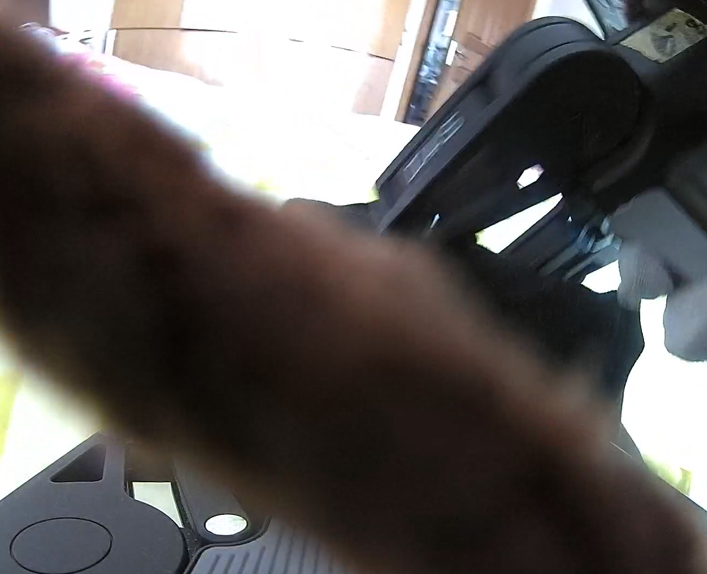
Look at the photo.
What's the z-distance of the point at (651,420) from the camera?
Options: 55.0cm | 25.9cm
25.9cm
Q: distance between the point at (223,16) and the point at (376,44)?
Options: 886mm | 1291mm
886mm
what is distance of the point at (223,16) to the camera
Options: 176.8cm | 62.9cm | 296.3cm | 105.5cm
176.8cm
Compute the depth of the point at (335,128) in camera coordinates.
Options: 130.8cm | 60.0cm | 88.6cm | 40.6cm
88.6cm
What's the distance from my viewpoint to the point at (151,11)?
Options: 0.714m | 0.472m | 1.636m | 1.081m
1.636m
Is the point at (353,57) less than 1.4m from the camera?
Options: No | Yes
No
